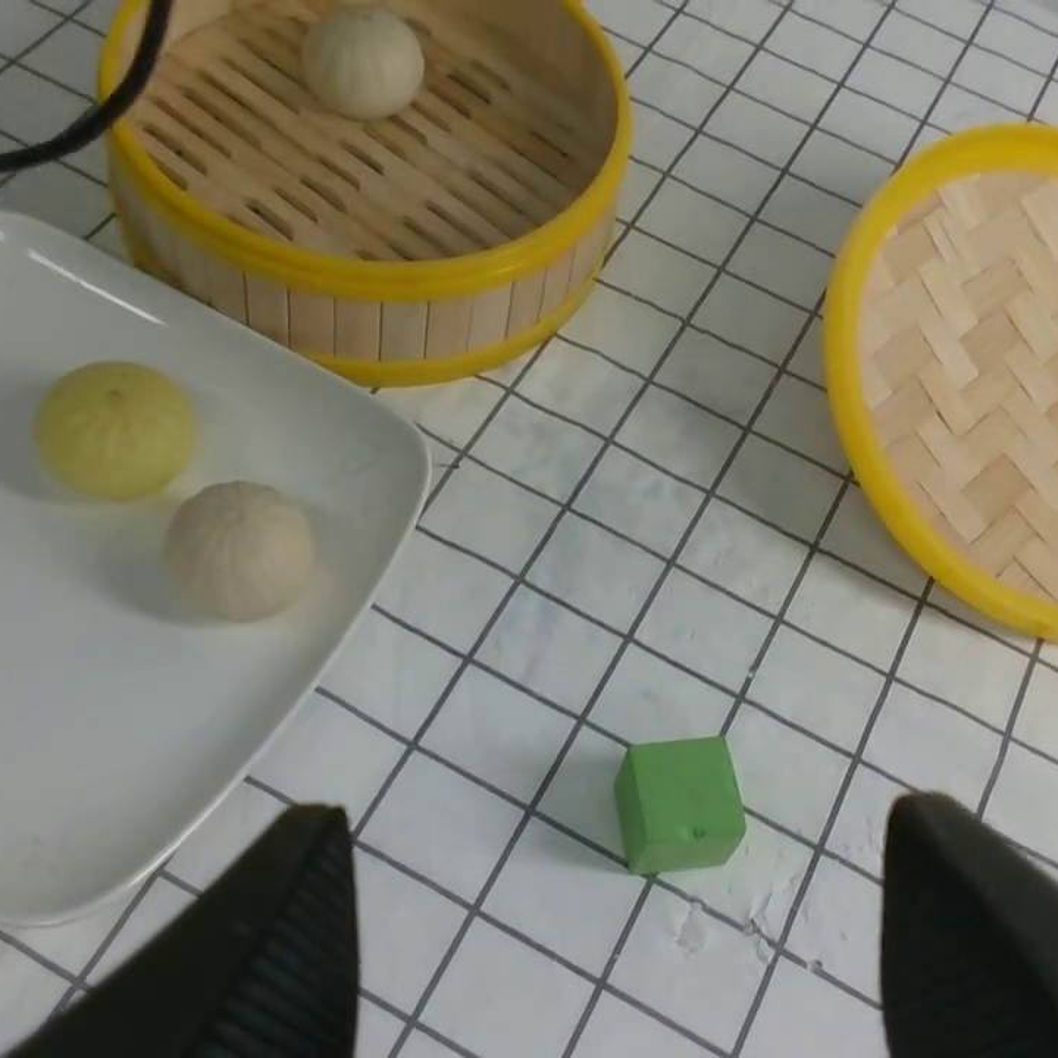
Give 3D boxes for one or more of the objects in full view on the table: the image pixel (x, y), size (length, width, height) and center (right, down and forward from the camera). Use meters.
- green cube: [679, 803], [0.036, 0.036, 0.037], [0.050, 0.098, 0.455] m

